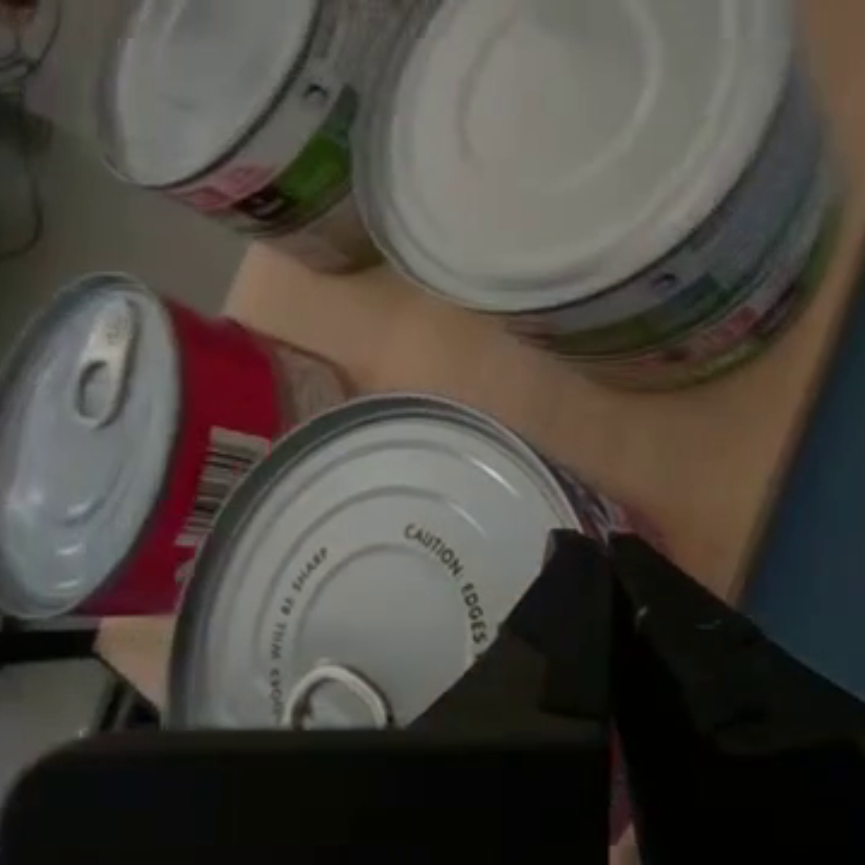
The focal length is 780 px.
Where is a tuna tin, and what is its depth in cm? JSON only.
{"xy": [597, 179], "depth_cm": 12.6}
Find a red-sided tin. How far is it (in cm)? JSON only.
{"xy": [147, 397], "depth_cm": 17.5}
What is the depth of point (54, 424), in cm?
19.1
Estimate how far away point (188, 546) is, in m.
0.173
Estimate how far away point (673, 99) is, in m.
0.123
